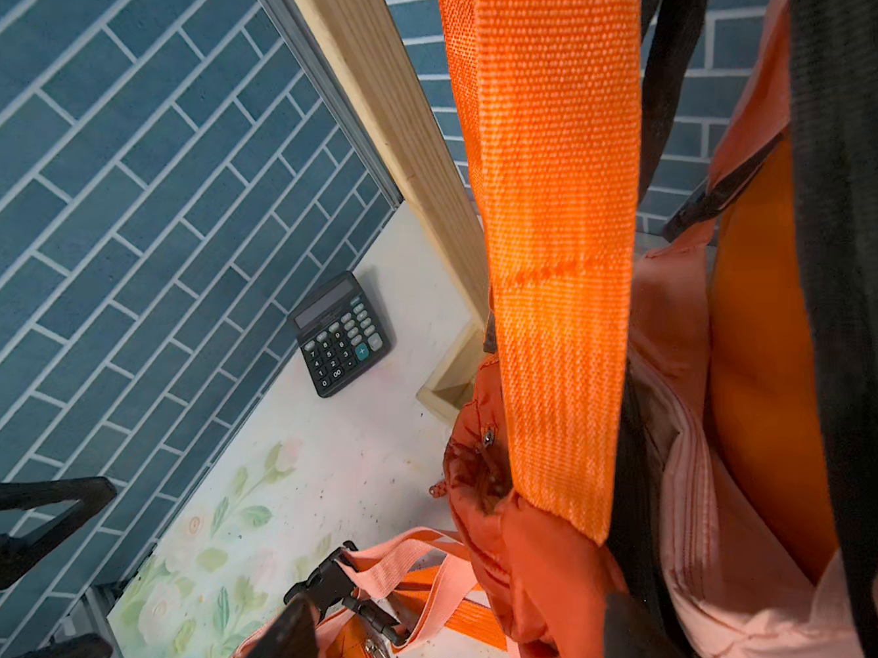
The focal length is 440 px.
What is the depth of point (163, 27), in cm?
48.1
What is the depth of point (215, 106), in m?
0.54
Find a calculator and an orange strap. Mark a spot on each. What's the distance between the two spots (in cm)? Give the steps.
Calculator: at (342, 339), depth ≈ 60.6 cm
Orange strap: at (539, 13), depth ≈ 8.3 cm
Difference in the image plane ≈ 16.2 cm
Depth difference = 60.6 - 8.3 = 52.3 cm
Distance = √(difference in the image plane² + depth difference²) = √(16.2² + 52.3²) = 54.8 cm
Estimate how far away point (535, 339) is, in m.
0.12
